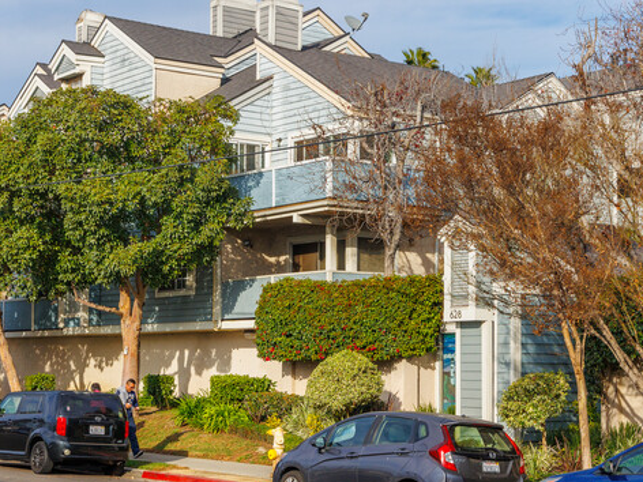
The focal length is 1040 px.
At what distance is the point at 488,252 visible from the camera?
15927 mm

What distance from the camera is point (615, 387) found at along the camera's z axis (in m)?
20.6

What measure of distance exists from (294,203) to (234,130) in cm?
462

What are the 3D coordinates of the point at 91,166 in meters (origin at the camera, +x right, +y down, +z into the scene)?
(-5.76, -1.86, 26.09)

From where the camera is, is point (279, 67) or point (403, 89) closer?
point (403, 89)

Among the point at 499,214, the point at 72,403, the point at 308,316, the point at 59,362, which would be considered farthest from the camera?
the point at 59,362

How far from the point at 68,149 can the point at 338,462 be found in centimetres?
1444

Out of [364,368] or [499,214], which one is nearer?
[499,214]

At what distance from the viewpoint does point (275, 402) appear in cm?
2439

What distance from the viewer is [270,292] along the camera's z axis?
84.8ft

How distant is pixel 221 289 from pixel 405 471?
1580 cm

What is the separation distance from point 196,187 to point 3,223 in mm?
5382

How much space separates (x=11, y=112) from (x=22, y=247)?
47.4 feet

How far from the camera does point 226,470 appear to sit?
1976 cm

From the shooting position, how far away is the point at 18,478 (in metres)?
18.6

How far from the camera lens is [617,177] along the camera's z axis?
16210 millimetres

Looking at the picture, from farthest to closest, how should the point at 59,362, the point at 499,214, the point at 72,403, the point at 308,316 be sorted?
the point at 59,362 > the point at 308,316 > the point at 72,403 > the point at 499,214

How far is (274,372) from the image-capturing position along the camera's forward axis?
1086 inches

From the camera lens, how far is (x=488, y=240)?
52.2 ft

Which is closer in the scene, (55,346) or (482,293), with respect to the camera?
(482,293)

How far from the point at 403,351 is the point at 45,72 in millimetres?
20394

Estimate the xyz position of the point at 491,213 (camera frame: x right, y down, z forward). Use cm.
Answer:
(265, -44, 1616)

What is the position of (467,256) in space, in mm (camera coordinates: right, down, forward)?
(2850, 305, 20125)
